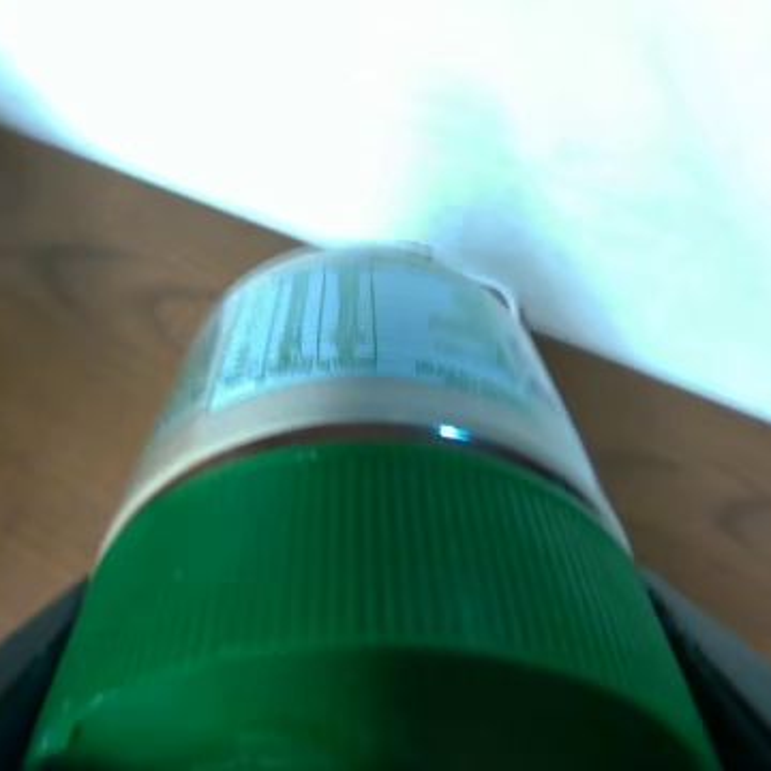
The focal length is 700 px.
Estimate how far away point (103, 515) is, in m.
0.432
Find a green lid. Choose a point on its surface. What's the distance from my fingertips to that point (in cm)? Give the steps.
Where the fingertips would meet: pixel (351, 637), depth ≈ 9.5 cm
Green lid: pixel (367, 607), depth ≈ 5.4 cm
Forward = object depth - fingertip depth = 5.4 - 9.5 = -4.1 cm
Right of the fingertips ≈ 0.1 cm
Down from the fingertips ≈ -1.8 cm
Total distance = sqrt(forward^2 + right^2 + down^2) = sqrt((-4.1)^2 + 0.1^2 + (-1.8)^2) = 4.5 cm
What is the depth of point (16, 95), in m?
0.541
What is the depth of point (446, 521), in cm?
6.1
